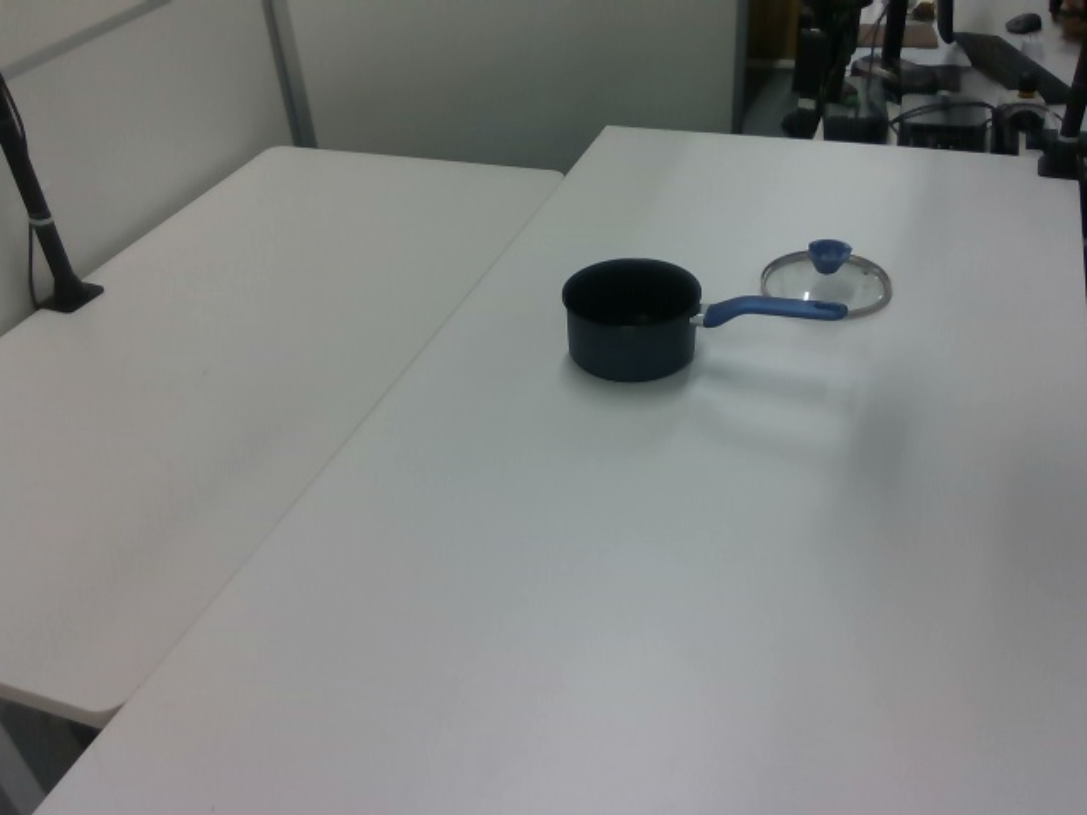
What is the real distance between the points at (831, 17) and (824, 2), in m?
0.016
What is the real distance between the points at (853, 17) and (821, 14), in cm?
9.5
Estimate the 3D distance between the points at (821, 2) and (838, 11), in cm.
1.8
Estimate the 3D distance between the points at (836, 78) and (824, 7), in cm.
12.3
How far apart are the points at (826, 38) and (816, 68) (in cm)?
2.8
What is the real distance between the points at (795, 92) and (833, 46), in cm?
6.1
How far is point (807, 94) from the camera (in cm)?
99.9
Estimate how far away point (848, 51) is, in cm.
105.8
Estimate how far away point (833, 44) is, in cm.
100.8
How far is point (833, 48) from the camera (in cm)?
101.2
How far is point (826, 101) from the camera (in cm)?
111.1
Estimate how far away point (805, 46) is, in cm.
98.0
